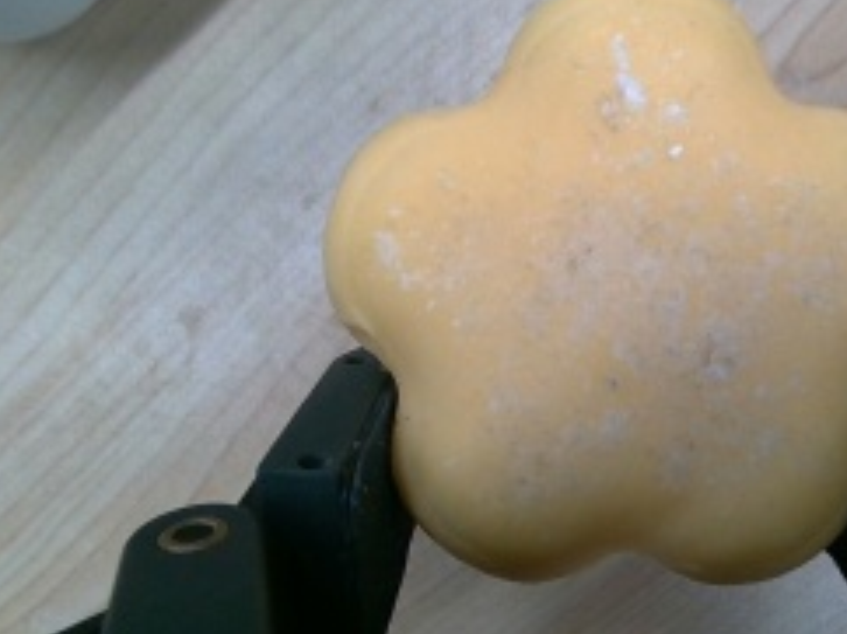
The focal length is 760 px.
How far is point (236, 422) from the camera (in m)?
0.135
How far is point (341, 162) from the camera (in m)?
0.129
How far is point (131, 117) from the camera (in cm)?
12.9
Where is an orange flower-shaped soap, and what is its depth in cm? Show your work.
Position in the image: (635, 250)
Endpoints: (443, 545), (787, 98)
Span in pixels = sqrt((787 - 443)^2 + (545 - 98)^2) = 564 px
Physical span ≈ 5.7 cm
Depth = focal length * physical span / span in pixels = 760 * 5.7 / 564 = 7.7 cm
